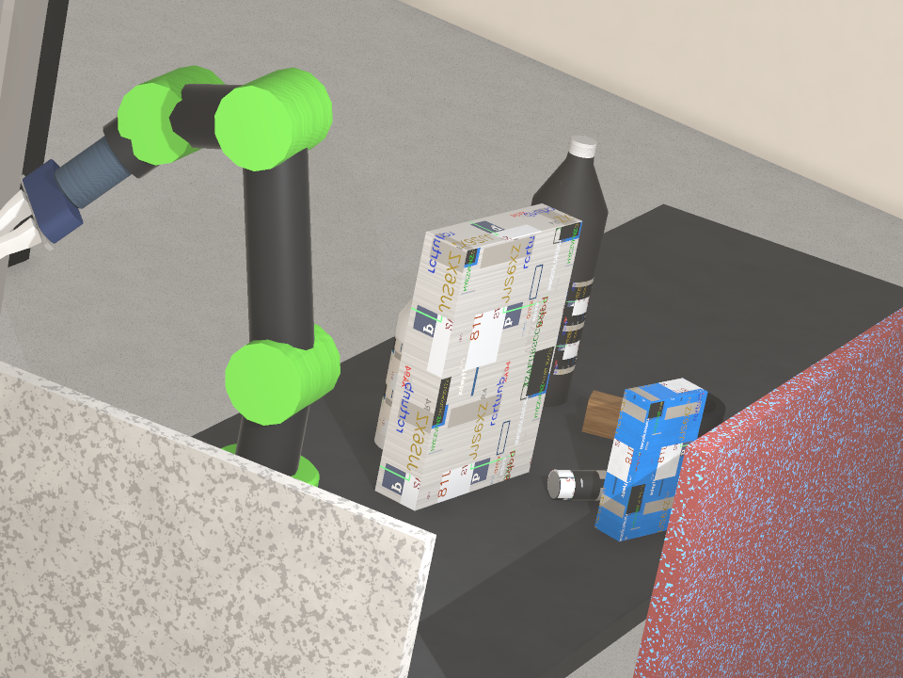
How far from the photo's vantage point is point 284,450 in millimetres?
3653

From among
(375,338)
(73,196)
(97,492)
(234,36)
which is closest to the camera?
(97,492)

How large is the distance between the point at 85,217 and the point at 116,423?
3.14 meters

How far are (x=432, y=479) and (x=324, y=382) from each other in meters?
0.18

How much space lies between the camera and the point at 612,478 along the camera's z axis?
3.76 meters

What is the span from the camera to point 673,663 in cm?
298.7

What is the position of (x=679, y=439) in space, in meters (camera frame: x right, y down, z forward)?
(0.242, 0.106, 3.767)

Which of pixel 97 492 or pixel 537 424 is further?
pixel 537 424

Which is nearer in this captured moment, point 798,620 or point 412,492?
point 798,620

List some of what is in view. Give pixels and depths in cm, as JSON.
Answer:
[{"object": "block", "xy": [602, 414], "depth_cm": 402.2}, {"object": "box", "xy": [648, 457], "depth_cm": 374.0}]

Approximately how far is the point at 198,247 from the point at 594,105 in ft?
4.87

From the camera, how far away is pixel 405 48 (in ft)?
24.94

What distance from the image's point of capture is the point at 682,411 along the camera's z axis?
3.75 m

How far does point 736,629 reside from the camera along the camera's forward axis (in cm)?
311.6

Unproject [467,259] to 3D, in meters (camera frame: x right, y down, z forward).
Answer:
(0.017, -0.082, 3.639)

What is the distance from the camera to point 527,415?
3.85 m

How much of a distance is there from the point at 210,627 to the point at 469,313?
63.5 cm

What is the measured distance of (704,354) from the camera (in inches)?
170.90
